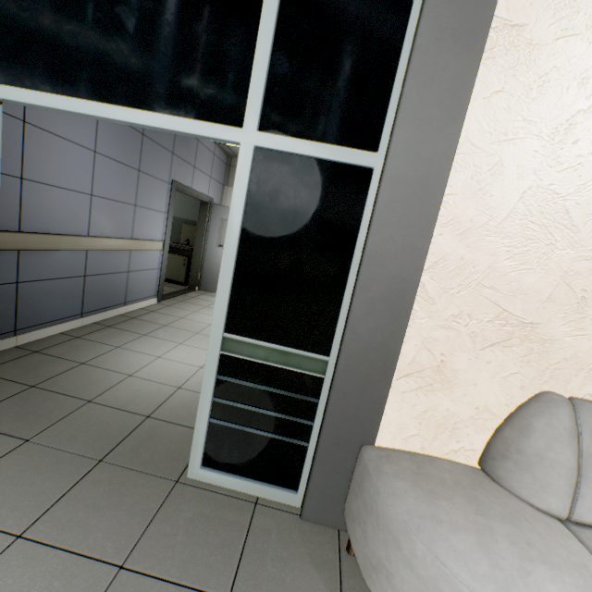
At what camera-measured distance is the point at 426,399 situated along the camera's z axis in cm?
157

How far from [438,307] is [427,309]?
0.05 metres

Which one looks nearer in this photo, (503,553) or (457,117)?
(503,553)

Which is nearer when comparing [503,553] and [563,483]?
[503,553]

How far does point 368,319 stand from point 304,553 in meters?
1.26

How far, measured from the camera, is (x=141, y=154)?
4168mm

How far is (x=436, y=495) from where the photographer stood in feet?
4.09

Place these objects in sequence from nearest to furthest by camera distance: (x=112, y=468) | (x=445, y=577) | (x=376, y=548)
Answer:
(x=445, y=577)
(x=376, y=548)
(x=112, y=468)

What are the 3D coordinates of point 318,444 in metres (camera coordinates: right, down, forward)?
(0.13, 0.83, 1.65)

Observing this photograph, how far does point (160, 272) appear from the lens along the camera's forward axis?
5309 mm

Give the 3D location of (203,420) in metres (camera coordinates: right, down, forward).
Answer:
(-0.55, 0.75, 1.78)

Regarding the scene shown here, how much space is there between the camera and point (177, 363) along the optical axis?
10.8 feet

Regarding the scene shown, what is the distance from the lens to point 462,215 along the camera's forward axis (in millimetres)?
1420

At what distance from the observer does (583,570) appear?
104cm

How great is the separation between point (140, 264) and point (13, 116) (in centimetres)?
241

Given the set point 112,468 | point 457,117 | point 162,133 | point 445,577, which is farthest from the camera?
point 162,133

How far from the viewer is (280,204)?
1.57m

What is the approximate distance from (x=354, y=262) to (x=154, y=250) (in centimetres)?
430

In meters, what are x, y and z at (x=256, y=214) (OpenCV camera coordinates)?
(-0.21, -0.44, 1.59)

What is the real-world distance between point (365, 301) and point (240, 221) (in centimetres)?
78

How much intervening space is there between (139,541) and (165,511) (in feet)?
0.60

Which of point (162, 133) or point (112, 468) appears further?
point (162, 133)

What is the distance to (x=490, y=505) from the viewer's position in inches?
48.6
